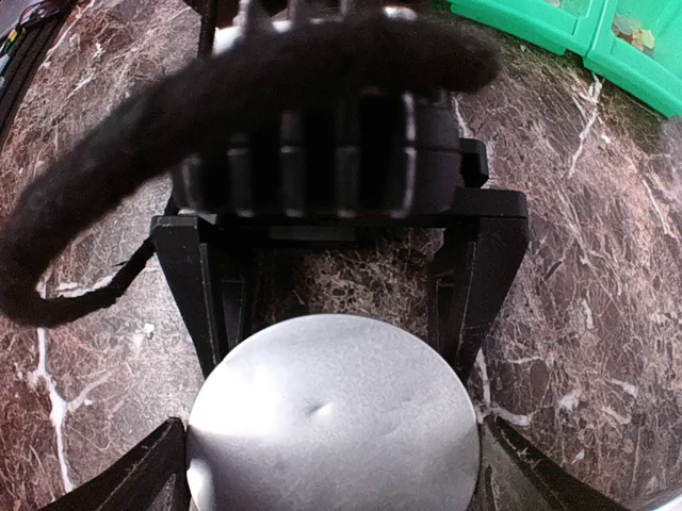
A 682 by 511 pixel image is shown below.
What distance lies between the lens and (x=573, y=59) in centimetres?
23.4

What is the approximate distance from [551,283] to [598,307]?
0.111 ft

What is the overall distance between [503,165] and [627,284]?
10.5 centimetres

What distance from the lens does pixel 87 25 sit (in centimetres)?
27.6

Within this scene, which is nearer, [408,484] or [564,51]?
[408,484]

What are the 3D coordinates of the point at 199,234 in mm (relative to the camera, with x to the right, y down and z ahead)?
(-41, -7, 110)

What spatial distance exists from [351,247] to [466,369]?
81 mm

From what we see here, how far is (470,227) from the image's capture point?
0.371ft

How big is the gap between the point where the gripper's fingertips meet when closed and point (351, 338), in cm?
3.1

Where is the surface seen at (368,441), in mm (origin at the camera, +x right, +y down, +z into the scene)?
(9, 47, 84)

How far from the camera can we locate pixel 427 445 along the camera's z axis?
8.4 cm

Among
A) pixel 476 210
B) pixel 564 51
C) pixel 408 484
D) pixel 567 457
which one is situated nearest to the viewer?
pixel 408 484

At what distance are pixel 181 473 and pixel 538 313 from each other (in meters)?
0.17

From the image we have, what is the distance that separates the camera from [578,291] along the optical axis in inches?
6.51

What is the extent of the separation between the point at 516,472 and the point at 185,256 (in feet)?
0.37

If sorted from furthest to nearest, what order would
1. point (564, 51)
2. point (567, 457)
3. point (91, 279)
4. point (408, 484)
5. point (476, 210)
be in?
point (564, 51)
point (91, 279)
point (567, 457)
point (476, 210)
point (408, 484)

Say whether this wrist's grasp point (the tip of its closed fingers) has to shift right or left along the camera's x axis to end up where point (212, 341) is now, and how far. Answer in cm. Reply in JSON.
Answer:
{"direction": "left", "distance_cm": 4.1}

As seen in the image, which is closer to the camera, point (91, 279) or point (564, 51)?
point (91, 279)

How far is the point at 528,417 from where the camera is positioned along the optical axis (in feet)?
0.47

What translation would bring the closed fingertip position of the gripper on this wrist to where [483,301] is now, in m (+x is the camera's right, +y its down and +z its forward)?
(0.049, -0.037, 0.018)

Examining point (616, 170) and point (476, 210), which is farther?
point (616, 170)

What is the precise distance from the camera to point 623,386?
145 millimetres

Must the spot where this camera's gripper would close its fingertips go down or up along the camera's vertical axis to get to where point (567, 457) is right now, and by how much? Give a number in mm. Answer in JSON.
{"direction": "down", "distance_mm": 47}

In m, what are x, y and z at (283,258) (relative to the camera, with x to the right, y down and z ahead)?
(-0.023, 0.001, 0.176)

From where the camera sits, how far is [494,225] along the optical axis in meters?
0.11

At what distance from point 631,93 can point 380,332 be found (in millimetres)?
317

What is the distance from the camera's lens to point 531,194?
186mm
